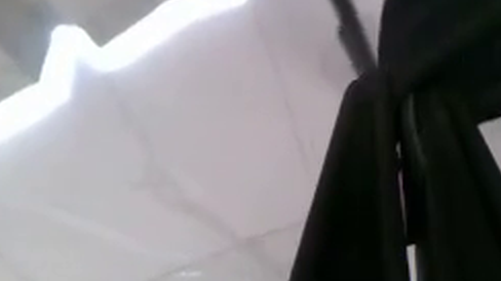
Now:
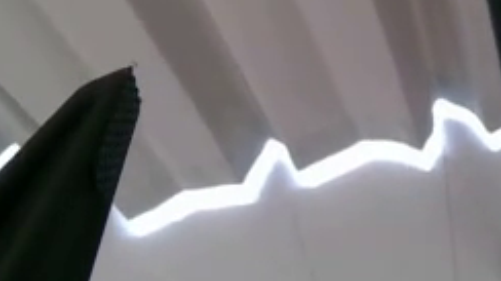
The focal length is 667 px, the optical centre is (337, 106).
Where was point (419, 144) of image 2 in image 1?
out of view
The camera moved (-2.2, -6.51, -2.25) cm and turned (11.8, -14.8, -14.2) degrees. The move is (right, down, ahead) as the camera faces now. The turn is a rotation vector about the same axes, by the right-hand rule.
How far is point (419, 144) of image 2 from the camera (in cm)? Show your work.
Match in image 1: out of view, so can't triangulate
Depth ~ 128.3 cm
